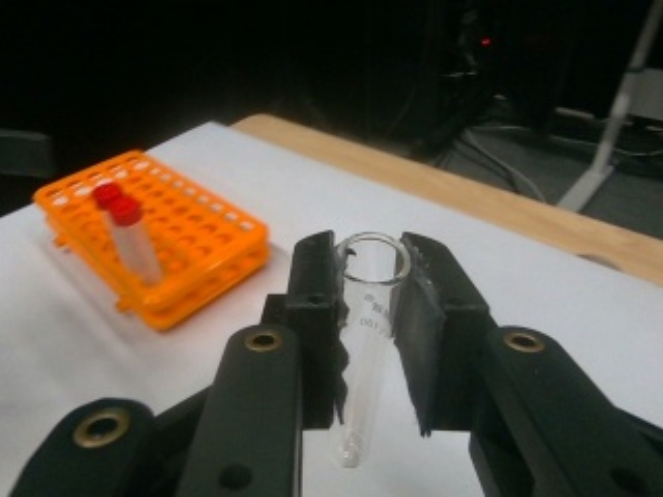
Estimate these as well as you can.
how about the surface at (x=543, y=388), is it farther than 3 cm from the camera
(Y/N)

Y

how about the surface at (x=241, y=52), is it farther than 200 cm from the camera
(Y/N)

N

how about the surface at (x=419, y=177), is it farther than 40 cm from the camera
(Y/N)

Y

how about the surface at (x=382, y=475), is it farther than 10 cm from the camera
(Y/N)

Y

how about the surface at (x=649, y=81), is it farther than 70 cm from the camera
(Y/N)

Y

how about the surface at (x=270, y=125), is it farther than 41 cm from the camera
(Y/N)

Y

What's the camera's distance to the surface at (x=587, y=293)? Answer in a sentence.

The surface at (x=587, y=293) lies at roughly 37.8 cm from the camera.

